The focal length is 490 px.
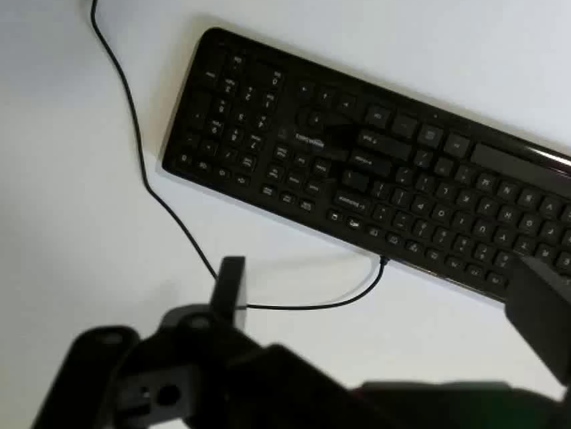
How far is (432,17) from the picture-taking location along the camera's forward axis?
0.41 m

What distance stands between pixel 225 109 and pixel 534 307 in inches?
13.59

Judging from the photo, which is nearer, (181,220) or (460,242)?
(460,242)

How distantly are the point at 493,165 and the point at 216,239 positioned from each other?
0.27 meters

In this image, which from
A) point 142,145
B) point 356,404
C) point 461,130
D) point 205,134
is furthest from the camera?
point 142,145

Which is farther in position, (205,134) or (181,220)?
(181,220)

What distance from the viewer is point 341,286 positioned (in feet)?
1.59

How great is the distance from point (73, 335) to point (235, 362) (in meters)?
0.53

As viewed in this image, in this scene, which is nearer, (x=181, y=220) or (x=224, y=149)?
(x=224, y=149)

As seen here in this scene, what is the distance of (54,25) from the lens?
1.534 feet

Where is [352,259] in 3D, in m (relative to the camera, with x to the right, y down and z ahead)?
(0.065, 0.044, 0.476)

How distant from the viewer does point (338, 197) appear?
1.448 ft

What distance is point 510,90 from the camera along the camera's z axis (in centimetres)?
41.8

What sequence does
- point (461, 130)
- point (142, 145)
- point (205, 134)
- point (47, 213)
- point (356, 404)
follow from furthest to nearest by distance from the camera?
point (47, 213)
point (142, 145)
point (205, 134)
point (461, 130)
point (356, 404)

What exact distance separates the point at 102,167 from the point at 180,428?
12.05 inches

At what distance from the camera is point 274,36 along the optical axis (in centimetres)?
43.8

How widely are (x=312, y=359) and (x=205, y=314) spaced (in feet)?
1.36

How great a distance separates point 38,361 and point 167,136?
318 millimetres

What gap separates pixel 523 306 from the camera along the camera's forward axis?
150mm

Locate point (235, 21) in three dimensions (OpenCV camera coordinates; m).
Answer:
(-0.045, -0.172, 0.441)

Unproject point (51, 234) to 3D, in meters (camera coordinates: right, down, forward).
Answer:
(-0.252, 0.022, 0.525)

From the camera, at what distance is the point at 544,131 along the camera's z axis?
0.42m

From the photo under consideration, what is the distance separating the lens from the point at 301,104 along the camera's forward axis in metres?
0.43
